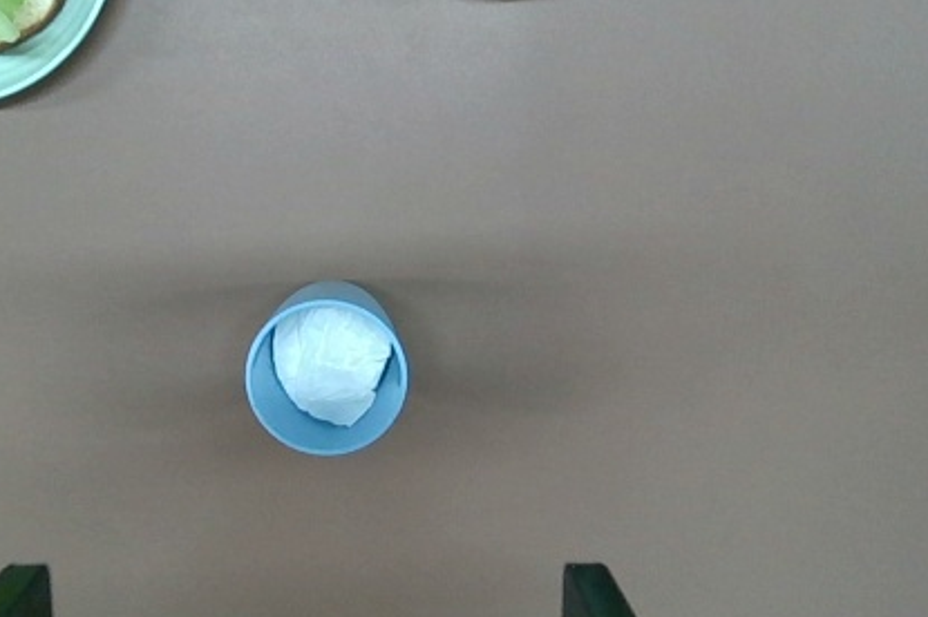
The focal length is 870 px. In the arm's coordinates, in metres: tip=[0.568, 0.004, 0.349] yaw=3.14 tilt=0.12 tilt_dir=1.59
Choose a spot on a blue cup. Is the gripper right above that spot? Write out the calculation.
Blue cup: at (329, 367)
Going straight down, the gripper lands at: (345, 237)
Offset right in the image ~ -0.009 m
Offset up in the image ~ -0.059 m
Image right, in the arm's axes = (cos(yaw), sin(yaw)) = (cos(3.14), sin(3.14)) = (-1.000, 0.002)
Image up, in the arm's axes = (-sin(yaw), cos(yaw)) = (-0.002, -1.000)
Move = offset right * image right + offset up * image up = -0.009 * (-1.000, 0.002) + (-0.059) * (-0.002, -1.000) = (0.009, 0.059) m
New position = tip + move = (0.568, 0.004) + (0.009, 0.059) = (0.577, 0.063) m
Distance to move = sqrt(0.009**2 + 0.059**2) = 0.060 m
Lined up (within 0.02 m)? 0.060 >= 0.02, so no
